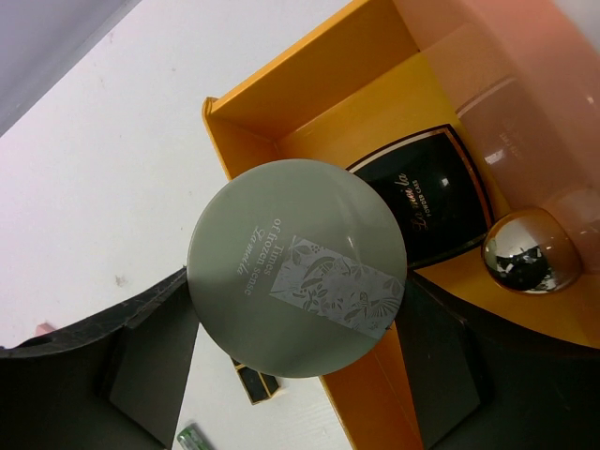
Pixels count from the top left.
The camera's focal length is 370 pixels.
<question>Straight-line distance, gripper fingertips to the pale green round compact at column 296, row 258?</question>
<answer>32 millimeters</answer>
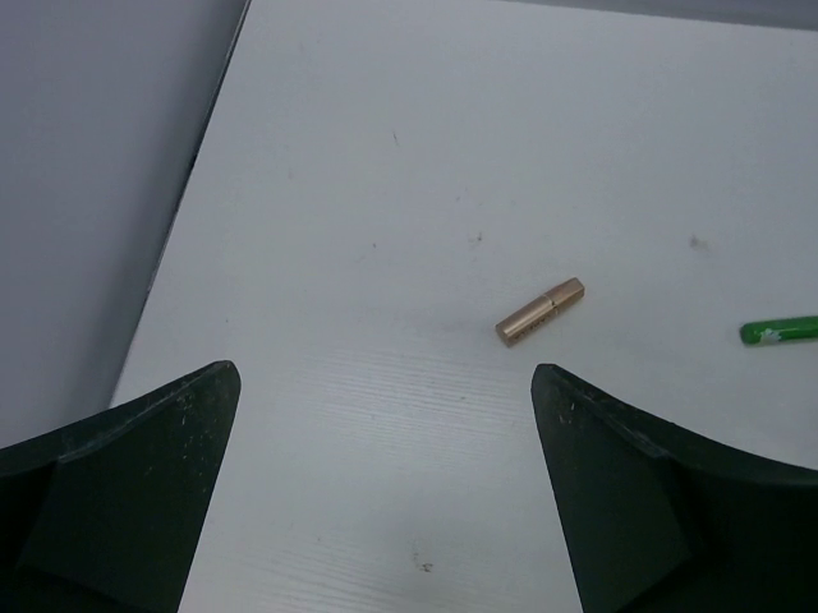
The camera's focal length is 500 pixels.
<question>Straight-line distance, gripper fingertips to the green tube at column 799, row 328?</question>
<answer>402 millimeters</answer>
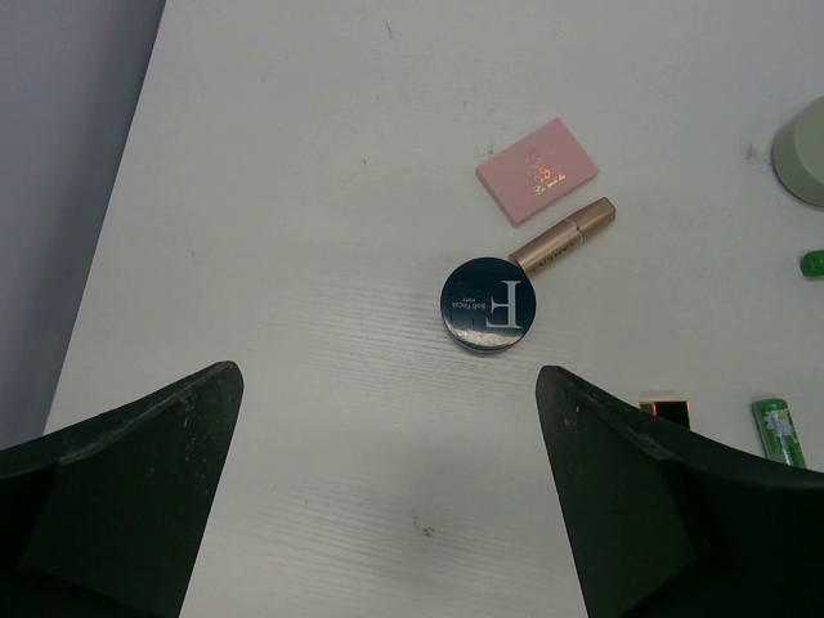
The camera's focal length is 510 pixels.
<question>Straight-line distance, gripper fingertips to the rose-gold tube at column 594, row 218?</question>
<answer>252 millimeters</answer>
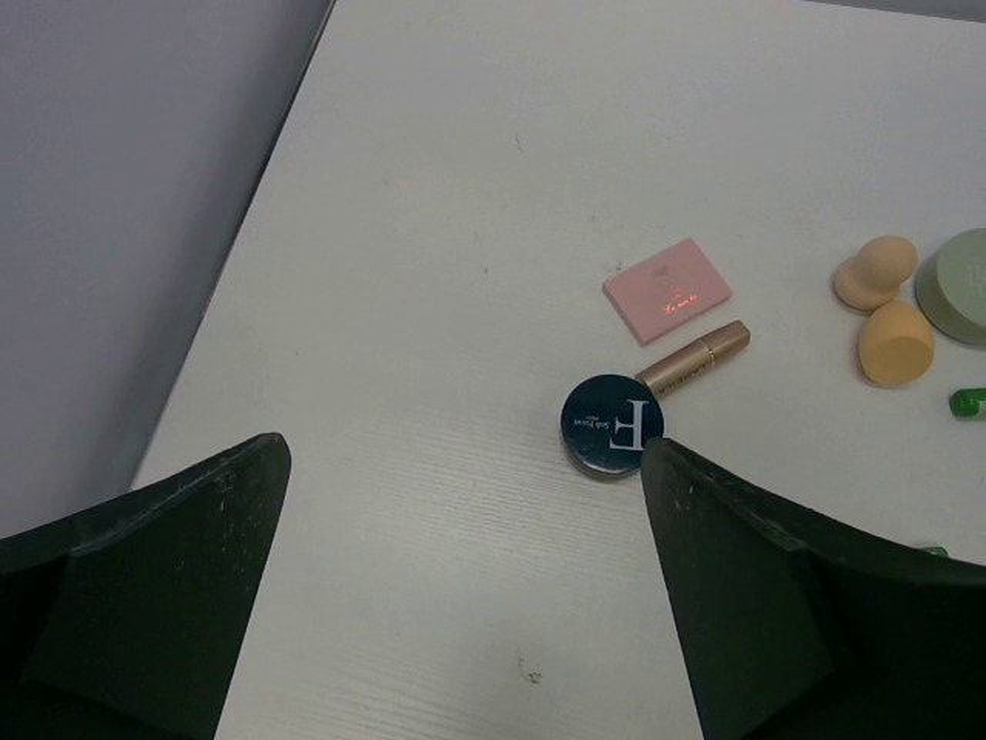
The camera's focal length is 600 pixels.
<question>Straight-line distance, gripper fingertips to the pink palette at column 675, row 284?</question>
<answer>310 millimeters</answer>
